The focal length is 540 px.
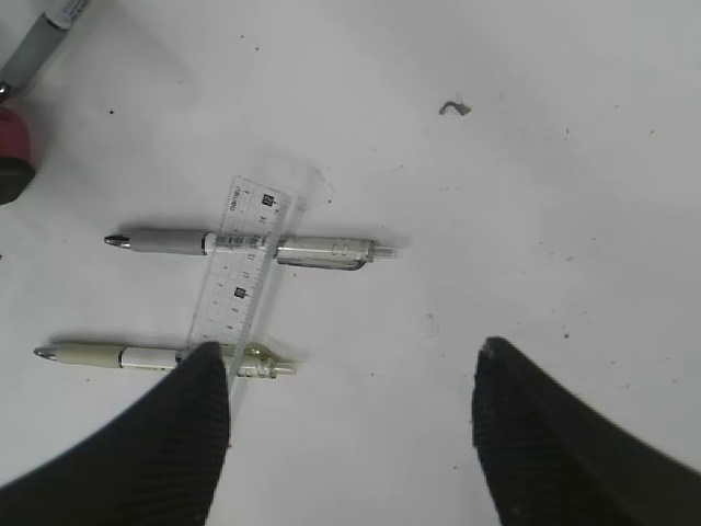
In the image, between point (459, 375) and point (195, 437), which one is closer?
point (195, 437)

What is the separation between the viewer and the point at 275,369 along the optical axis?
11.15 inches

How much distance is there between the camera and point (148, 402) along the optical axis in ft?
0.297

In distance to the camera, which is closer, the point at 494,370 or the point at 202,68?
the point at 494,370

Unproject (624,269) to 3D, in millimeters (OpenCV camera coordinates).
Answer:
(124, 12, 247)

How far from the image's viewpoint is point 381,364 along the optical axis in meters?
0.279

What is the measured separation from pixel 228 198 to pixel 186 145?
3.3cm

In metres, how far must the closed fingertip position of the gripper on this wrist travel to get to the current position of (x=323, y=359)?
0.167

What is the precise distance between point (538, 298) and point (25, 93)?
0.895 ft

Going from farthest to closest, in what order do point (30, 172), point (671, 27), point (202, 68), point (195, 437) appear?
point (30, 172) → point (202, 68) → point (671, 27) → point (195, 437)

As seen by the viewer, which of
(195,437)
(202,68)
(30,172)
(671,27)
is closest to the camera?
(195,437)

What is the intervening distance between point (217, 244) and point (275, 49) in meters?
0.097

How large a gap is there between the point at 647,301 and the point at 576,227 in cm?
4.8

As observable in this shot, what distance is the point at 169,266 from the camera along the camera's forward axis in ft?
0.931

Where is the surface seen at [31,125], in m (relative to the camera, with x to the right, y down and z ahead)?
(-0.164, -0.059, 0.276)

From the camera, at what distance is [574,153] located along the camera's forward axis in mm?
239

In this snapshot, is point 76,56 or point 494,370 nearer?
point 494,370

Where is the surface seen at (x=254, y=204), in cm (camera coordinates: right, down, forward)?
(-4.9, -1.9, 26.8)

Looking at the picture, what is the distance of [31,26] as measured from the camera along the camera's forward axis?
0.861ft

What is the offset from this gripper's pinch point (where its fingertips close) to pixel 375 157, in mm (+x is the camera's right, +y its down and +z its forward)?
(12, -65, 132)

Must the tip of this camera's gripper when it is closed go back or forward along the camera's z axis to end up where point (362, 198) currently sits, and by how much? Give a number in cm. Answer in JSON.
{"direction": "forward", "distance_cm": 13.8}

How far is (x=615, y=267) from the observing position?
0.248 metres

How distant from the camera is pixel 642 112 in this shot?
0.757 ft

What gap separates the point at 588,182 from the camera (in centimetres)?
24.1

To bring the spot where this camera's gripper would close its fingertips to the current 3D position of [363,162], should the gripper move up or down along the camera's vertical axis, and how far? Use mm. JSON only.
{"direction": "up", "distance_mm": 63}

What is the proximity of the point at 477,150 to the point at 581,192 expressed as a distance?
50mm

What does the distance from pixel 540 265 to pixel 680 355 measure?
77 millimetres
